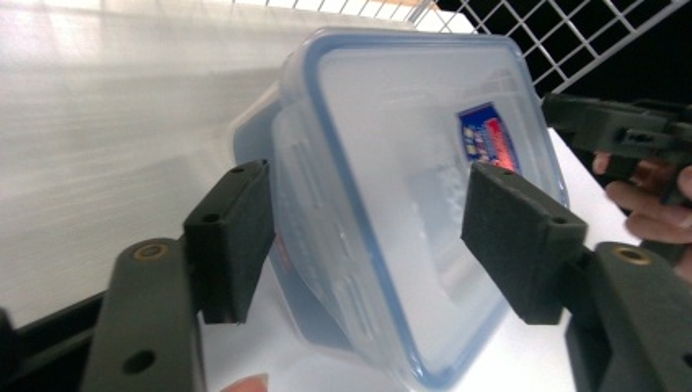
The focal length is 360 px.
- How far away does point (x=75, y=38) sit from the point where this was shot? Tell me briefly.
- 17.4 centimeters.
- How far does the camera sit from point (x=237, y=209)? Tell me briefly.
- Maybe 7.9 centimeters.
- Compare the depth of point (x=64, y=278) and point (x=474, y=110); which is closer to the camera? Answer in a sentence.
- Point (x=64, y=278) is nearer.
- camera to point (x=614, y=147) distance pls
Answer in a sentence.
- Point (x=614, y=147) sits about 20.4 centimeters away.
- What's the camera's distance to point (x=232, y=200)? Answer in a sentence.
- Point (x=232, y=200) sits about 8.1 centimeters away.
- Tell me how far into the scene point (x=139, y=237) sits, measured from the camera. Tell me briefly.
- 14.1 centimeters or so.
